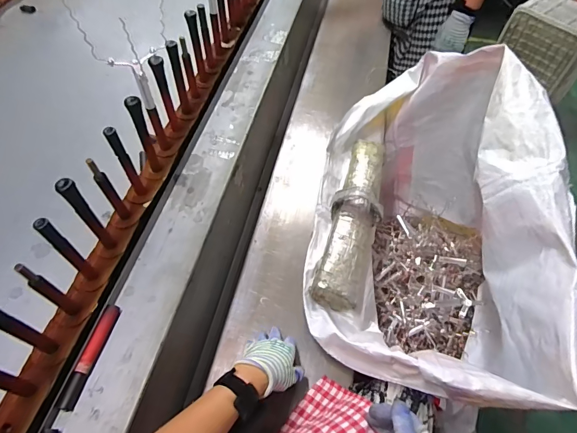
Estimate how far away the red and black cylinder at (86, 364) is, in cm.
47.7
